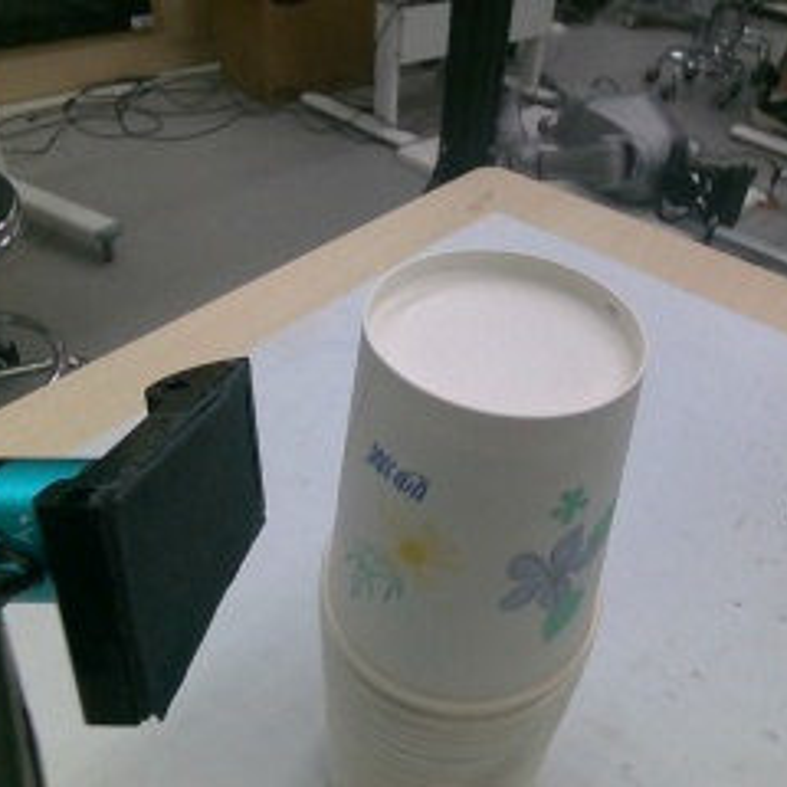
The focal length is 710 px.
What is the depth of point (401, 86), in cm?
245.7
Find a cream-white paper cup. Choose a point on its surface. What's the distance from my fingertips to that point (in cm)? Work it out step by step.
Where the fingertips would meet: at (526, 439), depth: about 11.4 cm
Cream-white paper cup: at (503, 342), depth: about 12.9 cm
Forward = object depth - fingertip depth = 12.9 - 11.4 = 1.5 cm
Right of the fingertips: about -0.3 cm
Down from the fingertips: about -1.6 cm
Total distance = sqrt(forward^2 + right^2 + down^2) = sqrt(1.5^2 + (-0.3)^2 + (-1.6)^2) = 2.2 cm
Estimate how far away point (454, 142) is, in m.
1.336
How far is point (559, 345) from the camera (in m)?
0.130
